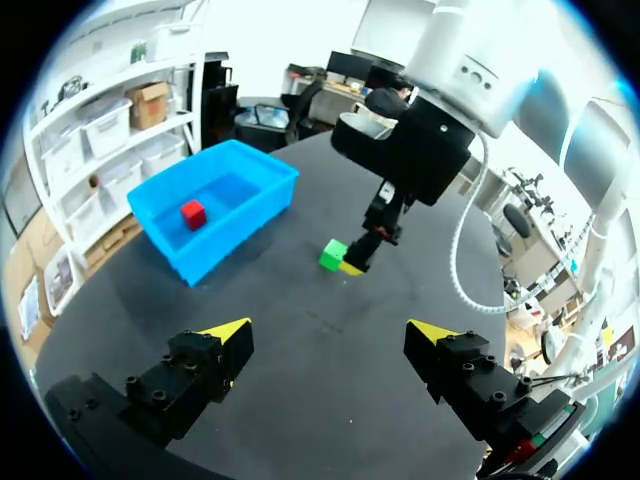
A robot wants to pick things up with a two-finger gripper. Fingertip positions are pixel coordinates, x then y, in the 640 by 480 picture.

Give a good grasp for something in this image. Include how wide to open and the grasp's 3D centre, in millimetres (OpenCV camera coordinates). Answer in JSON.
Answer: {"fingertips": [[181, 229], [207, 211]], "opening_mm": 53, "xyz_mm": [-206, -38, 274]}

